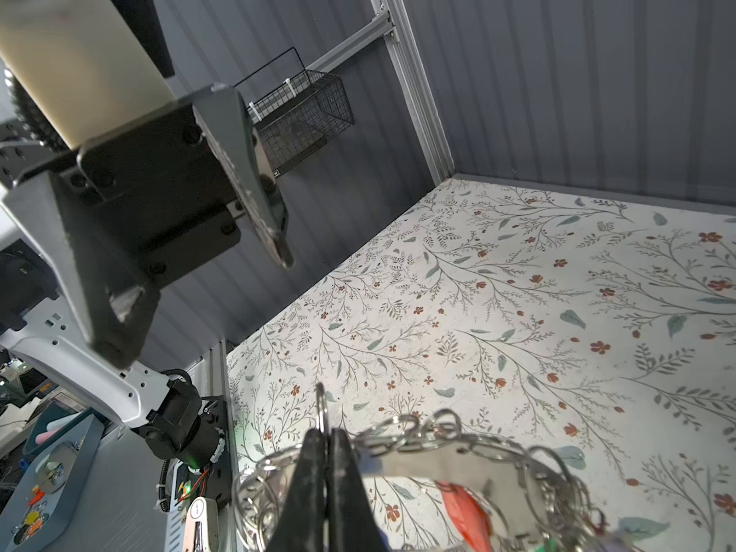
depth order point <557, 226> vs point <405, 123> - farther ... Point <405, 123>
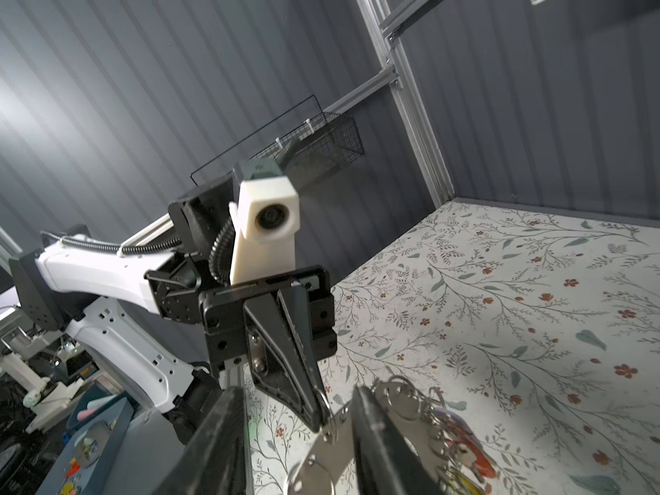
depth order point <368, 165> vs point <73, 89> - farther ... Point <368, 165>
